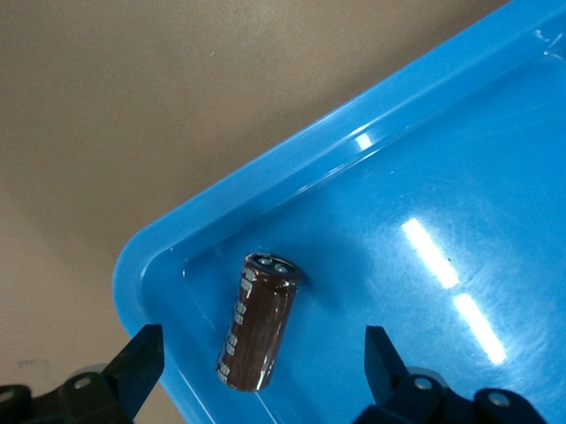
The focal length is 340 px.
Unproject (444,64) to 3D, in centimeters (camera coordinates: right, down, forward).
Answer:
(6.1, -5.8, 13.1)

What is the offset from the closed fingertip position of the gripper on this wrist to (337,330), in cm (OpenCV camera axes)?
(3.8, -0.1, 1.8)

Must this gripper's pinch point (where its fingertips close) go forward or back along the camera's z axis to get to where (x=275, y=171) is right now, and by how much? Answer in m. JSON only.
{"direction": "back", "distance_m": 0.022}

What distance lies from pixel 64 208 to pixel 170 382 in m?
0.111

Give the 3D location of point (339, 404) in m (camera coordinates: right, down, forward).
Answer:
(0.029, 0.104, 0.188)

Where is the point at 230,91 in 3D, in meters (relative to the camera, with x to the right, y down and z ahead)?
(-0.028, -0.062, 0.172)

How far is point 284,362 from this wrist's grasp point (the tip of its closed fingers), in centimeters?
3.1

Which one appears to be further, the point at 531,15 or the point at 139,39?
the point at 139,39

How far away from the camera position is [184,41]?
170 millimetres

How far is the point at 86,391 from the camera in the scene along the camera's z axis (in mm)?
100

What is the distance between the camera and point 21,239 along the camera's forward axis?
19.4cm

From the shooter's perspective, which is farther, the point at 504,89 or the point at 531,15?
the point at 504,89

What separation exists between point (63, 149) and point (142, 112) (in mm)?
50

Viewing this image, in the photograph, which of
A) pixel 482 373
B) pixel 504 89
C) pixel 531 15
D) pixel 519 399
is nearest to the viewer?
pixel 519 399

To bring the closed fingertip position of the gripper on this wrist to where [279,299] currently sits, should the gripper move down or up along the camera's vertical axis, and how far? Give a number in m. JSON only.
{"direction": "up", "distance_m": 0.025}

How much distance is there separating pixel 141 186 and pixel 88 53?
73 mm

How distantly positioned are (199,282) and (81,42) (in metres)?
0.138

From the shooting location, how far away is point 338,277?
17.8cm

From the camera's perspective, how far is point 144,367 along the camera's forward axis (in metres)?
0.132

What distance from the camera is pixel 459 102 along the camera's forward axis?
16.0 centimetres

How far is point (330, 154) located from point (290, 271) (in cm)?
5.8

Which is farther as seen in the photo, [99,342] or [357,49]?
[99,342]

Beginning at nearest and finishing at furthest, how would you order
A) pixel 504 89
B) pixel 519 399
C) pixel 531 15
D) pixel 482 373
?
pixel 519 399 < pixel 531 15 < pixel 504 89 < pixel 482 373

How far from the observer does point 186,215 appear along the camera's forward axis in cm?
14.9

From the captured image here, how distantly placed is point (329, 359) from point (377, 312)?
0.037 m

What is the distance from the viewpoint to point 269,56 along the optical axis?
0.167 m

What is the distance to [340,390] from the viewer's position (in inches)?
7.36
